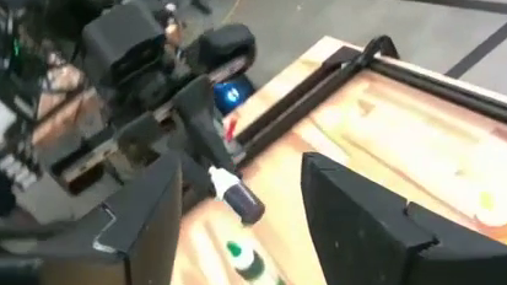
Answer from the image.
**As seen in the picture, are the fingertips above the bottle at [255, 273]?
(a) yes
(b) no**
a

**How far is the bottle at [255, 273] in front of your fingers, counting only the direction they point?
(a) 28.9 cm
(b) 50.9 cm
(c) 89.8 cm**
a

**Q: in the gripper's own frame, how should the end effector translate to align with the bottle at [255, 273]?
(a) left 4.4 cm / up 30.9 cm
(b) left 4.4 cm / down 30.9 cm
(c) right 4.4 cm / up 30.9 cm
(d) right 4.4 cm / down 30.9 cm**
d

